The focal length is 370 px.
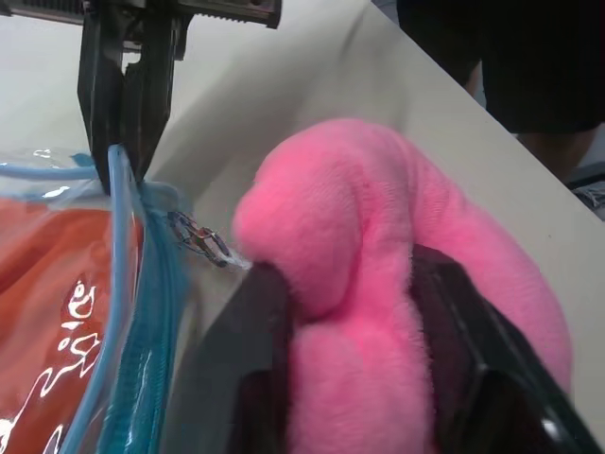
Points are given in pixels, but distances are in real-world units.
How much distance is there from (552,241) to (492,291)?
6.3cm

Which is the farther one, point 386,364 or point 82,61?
point 82,61

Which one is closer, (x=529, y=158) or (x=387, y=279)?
(x=387, y=279)

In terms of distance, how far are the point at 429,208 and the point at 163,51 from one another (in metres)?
0.115

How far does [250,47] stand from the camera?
0.267m

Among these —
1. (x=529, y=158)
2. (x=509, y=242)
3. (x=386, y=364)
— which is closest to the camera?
(x=386, y=364)

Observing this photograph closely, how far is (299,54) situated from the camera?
253 millimetres

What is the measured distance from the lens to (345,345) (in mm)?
68

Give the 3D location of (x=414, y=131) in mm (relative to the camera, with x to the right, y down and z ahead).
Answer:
(56, -48, 186)

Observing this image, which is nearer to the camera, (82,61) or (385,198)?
(385,198)

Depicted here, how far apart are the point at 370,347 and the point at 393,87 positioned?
18.2 centimetres

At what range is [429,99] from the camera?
0.201 m

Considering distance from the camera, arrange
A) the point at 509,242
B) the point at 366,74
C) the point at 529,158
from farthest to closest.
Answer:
1. the point at 366,74
2. the point at 529,158
3. the point at 509,242

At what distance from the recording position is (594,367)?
0.097 meters

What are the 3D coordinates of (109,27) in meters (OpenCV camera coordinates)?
(-0.070, -0.073, 0.134)

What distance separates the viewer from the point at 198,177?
0.580ft

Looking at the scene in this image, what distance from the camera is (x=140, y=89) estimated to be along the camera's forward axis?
0.138 metres

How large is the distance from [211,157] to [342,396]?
152 millimetres

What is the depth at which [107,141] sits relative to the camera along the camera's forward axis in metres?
0.137

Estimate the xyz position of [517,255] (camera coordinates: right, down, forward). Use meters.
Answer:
(0.056, 0.007, 0.096)

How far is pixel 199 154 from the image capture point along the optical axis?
0.631ft
